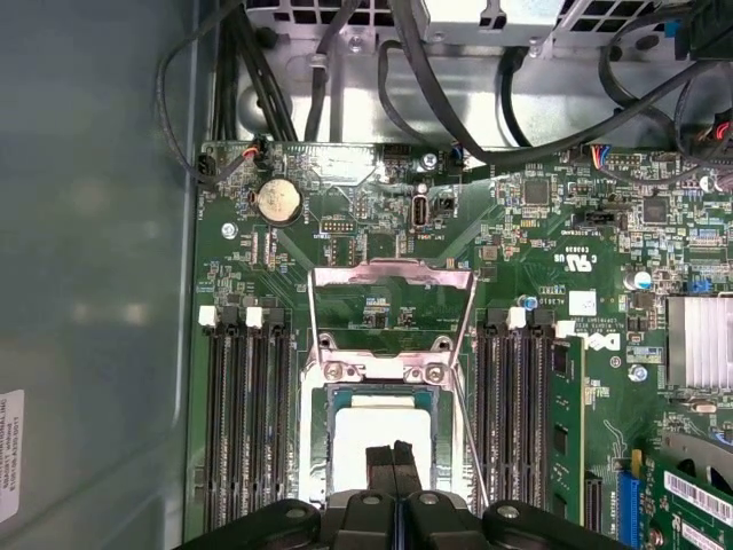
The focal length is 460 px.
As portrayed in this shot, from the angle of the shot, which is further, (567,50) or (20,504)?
(567,50)

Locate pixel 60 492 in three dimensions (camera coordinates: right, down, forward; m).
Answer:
(-0.085, 0.059, 0.125)

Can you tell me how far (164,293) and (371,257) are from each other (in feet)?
0.300

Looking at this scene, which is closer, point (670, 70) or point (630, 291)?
point (630, 291)

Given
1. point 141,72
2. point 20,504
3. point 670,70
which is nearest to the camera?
point 20,504

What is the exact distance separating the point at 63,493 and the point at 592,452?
21.1 cm

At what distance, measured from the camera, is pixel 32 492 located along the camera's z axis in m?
0.115

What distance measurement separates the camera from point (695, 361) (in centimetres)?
20.3

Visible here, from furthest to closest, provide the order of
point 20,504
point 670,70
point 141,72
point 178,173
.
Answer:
1. point 670,70
2. point 178,173
3. point 141,72
4. point 20,504

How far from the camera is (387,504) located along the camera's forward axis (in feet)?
0.342

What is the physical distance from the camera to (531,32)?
0.142 meters

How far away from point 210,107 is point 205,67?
0.019 m

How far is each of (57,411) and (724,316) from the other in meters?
0.263

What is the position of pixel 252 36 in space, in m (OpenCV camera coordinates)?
(-0.056, -0.122, 0.226)

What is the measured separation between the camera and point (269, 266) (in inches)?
8.47

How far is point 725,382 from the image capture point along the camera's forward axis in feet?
0.668

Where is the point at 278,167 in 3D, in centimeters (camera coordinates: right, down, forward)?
(-4.1, -5.4, 21.8)

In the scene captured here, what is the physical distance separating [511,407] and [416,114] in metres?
0.152

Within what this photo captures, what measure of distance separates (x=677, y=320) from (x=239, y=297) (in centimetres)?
20.4

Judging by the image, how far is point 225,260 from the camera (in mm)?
215

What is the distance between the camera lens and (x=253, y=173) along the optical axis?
0.217 metres

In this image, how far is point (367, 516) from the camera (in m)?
0.098

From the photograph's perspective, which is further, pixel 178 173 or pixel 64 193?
pixel 178 173
